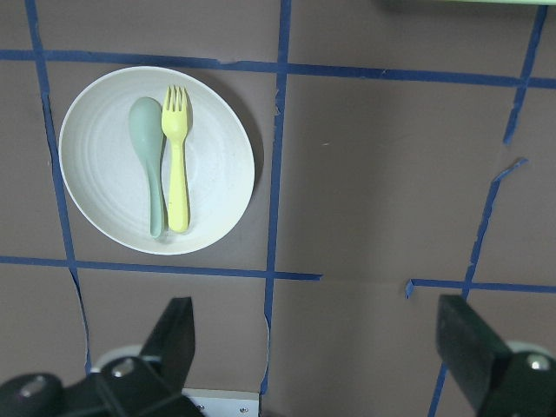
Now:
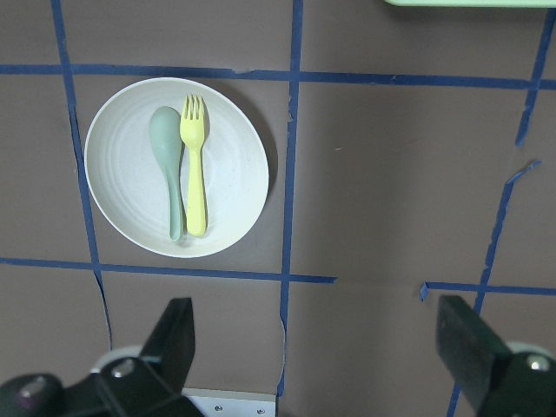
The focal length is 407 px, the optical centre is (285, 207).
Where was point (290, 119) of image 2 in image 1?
[277, 112]
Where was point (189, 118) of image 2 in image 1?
[171, 110]
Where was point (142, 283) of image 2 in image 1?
[121, 281]
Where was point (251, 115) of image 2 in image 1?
[236, 108]
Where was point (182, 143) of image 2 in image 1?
[164, 136]
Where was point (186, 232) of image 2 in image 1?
[167, 228]
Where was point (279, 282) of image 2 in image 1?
[264, 280]
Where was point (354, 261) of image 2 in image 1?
[340, 259]
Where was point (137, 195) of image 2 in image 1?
[116, 190]
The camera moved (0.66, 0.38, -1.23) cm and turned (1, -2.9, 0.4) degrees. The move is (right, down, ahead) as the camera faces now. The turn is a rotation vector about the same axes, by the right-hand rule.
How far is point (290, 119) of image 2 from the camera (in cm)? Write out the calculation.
Same point in image 1: (277, 112)
Lens distortion: small
Without the rotation = (277, 112) rotated by (-1, 2.9, -0.4) degrees = (297, 119)
Disparity in x = 297 - 290 = 7 px, too small to triangulate
Estimated depth ≈ 43.1 cm
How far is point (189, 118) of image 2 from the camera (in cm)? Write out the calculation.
Same point in image 1: (171, 110)
Lens distortion: small
Without the rotation = (171, 110) rotated by (-1, 2.9, -0.4) degrees = (193, 119)
Disparity in x = 193 - 189 = 4 px, too small to triangulate
Estimated depth ≈ 41.5 cm
